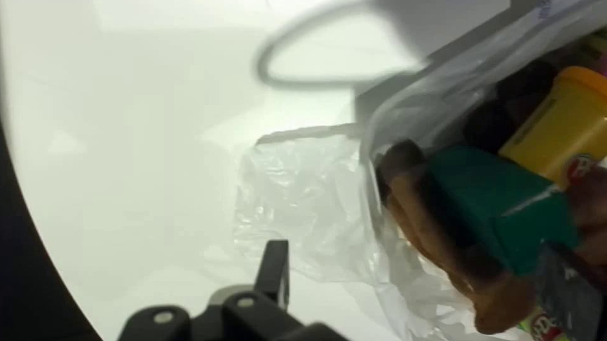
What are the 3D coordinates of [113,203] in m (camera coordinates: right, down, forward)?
(-0.152, 0.027, 0.377)

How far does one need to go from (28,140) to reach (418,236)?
0.294m

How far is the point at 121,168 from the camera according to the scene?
35.9 centimetres

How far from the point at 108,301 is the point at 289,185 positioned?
22.4 centimetres

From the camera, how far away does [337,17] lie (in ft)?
0.922

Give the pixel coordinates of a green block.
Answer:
(488, 203)

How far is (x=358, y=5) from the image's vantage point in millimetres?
277

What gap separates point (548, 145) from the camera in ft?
0.756

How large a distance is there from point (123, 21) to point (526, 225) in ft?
0.865

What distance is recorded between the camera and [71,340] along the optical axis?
1.559 m

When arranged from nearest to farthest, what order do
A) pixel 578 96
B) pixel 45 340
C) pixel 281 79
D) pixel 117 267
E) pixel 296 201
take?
pixel 578 96 < pixel 281 79 < pixel 296 201 < pixel 117 267 < pixel 45 340

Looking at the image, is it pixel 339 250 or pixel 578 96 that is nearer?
pixel 578 96

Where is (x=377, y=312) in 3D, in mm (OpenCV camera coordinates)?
(65, 125, 398)

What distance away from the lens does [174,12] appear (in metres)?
0.295

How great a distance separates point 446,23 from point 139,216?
0.893ft

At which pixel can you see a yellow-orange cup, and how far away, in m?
[577, 122], 0.223 m

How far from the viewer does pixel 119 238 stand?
1.294ft

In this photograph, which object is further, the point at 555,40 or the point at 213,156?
the point at 213,156

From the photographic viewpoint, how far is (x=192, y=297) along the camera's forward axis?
41.9 centimetres
